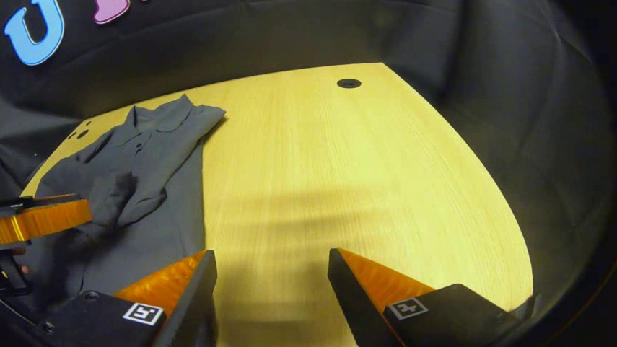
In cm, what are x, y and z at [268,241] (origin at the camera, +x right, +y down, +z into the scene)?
(-3.9, 8.0, 22.9)

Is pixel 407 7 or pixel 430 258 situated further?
pixel 407 7

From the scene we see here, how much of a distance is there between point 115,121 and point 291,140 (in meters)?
0.595

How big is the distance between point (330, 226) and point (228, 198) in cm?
13.1

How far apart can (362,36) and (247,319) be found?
2.170ft

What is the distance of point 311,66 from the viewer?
0.567 m

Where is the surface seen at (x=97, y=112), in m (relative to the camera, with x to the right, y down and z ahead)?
(-0.754, -0.241, 0.550)

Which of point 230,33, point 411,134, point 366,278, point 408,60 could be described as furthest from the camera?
point 408,60

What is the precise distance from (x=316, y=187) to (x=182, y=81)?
54.6 cm

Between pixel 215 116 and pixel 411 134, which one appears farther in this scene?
pixel 215 116

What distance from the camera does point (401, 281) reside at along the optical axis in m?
0.103

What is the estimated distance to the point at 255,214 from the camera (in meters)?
0.255

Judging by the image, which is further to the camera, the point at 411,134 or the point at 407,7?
the point at 407,7

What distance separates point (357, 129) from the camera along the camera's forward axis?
1.152 feet

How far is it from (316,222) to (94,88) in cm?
79.1

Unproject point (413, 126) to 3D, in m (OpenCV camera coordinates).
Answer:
(0.174, -0.081, 0.342)

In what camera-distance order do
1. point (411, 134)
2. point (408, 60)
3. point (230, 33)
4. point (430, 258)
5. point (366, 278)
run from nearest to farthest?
1. point (366, 278)
2. point (430, 258)
3. point (411, 134)
4. point (230, 33)
5. point (408, 60)

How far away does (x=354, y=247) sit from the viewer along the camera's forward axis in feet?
0.712

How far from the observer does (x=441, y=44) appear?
458 mm

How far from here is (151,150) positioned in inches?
14.49

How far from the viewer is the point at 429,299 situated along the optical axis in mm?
76

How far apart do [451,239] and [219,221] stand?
260 millimetres

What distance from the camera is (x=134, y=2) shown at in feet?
0.869
